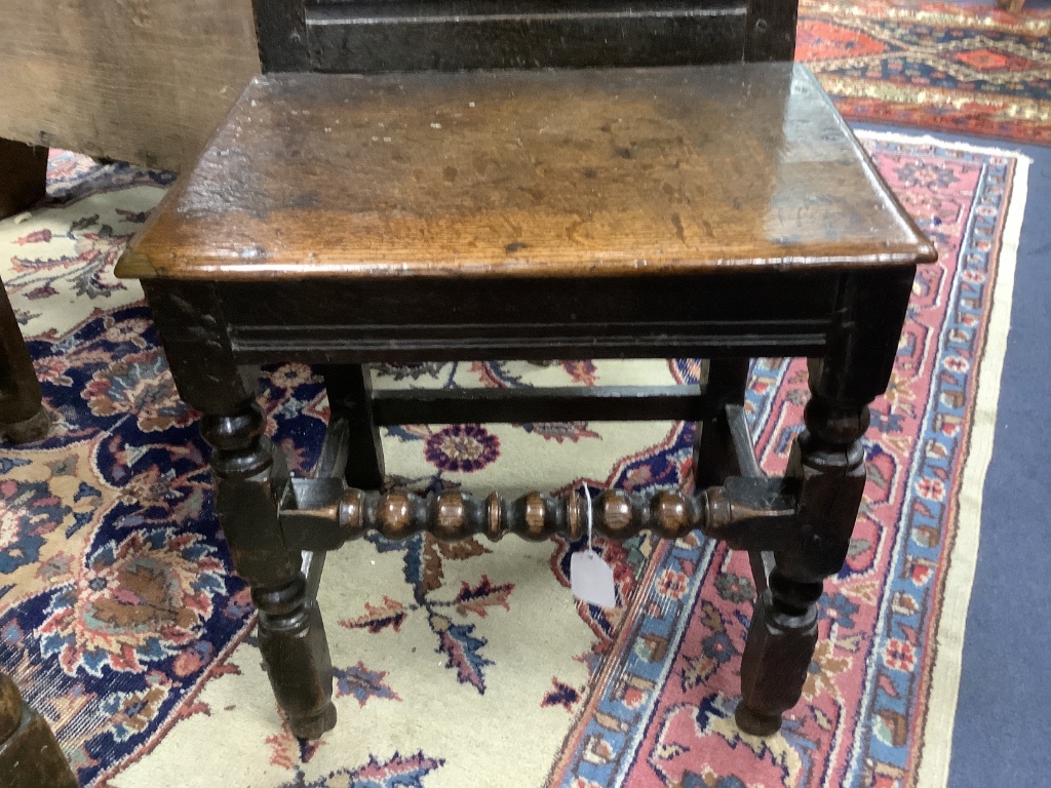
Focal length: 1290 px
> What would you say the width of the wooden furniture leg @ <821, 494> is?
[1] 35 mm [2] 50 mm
2
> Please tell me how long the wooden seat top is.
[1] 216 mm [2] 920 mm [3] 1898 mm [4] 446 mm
4
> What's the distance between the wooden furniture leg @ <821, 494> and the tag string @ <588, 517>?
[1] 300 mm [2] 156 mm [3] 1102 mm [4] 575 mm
2
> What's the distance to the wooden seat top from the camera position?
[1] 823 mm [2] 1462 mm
1
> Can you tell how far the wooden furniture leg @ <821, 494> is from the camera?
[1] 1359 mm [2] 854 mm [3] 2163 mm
2
